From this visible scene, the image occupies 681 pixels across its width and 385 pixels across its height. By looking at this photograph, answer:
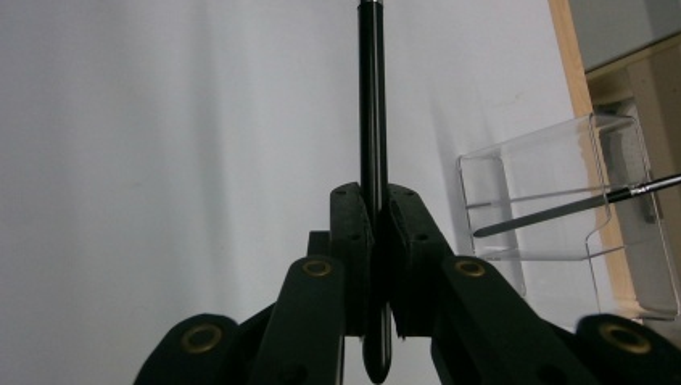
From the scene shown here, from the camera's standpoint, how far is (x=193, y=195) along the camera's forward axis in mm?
186

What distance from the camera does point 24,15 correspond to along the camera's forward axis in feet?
0.53

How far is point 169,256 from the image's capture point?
17.6cm

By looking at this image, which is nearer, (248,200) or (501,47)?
(248,200)

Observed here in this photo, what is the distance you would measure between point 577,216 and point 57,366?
27.5cm

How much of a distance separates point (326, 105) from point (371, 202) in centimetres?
16.3

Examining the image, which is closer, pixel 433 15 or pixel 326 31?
pixel 326 31

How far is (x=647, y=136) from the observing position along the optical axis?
1.16 m

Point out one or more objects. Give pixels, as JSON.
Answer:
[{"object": "thin black brush", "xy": [371, 120]}]

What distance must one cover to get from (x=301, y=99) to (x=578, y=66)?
42.5cm

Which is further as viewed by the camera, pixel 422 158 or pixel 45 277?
pixel 422 158

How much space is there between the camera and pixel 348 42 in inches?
9.91

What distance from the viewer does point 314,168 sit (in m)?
0.22

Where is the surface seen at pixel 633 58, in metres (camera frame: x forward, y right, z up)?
(1.149, 0.969, 0.443)

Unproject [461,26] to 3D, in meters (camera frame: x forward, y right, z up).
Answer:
(0.318, 0.110, 0.152)

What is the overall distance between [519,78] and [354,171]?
0.742ft

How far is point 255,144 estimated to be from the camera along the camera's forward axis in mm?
206

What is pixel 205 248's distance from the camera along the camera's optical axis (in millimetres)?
184
